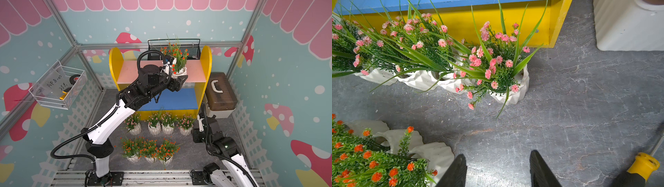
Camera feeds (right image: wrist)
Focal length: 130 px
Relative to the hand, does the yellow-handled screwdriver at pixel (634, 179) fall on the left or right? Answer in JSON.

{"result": "right"}

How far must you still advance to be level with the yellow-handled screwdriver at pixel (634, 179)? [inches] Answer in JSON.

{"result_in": 2.7}

